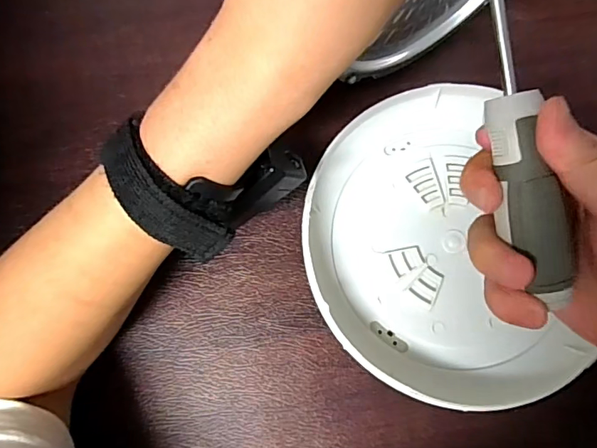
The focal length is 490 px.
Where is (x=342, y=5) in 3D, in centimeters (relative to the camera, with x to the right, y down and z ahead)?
(1.6, -8.1, 17.7)

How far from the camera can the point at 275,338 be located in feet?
1.056

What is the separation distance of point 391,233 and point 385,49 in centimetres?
12.4

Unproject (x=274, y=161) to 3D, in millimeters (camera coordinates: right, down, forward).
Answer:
(-12, -32, 246)

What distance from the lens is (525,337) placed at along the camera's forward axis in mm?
307

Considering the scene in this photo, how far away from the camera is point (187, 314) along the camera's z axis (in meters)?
0.324

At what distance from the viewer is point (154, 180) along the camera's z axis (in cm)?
19.9

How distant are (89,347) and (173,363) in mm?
80

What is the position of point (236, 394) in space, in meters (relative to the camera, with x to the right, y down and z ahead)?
(-0.039, 0.108, 0.314)

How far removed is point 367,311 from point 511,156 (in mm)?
162

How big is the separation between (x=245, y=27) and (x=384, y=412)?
24.5 centimetres

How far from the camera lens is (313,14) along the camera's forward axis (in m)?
0.175

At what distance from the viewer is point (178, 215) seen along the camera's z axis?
0.204 m

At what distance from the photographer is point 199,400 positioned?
31.3 cm

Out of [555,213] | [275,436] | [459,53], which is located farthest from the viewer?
[459,53]

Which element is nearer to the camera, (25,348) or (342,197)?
(25,348)

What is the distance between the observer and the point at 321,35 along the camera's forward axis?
18.0 centimetres

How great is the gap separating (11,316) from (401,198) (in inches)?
9.29

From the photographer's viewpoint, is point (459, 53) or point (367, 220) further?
point (459, 53)

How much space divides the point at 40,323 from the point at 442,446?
0.791 ft

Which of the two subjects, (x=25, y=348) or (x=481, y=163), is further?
(x=25, y=348)

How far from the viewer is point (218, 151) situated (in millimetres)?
194

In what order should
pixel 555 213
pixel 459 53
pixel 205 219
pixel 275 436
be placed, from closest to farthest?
pixel 555 213 → pixel 205 219 → pixel 275 436 → pixel 459 53
